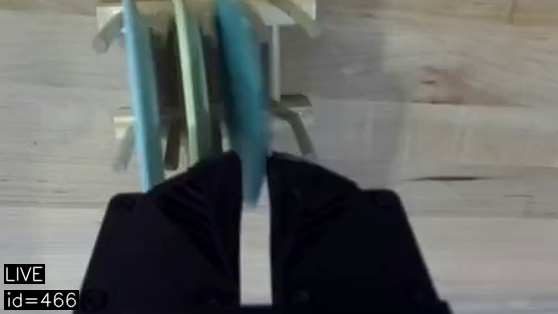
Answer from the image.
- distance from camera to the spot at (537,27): 0.315 meters
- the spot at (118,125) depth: 0.291 meters
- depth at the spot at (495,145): 0.352 meters
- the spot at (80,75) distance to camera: 0.288 meters
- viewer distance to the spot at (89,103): 0.297 meters
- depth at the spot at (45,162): 0.311 meters
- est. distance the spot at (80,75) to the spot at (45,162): 0.068 meters
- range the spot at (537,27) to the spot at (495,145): 0.086 meters
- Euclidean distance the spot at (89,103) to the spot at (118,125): 0.026 meters
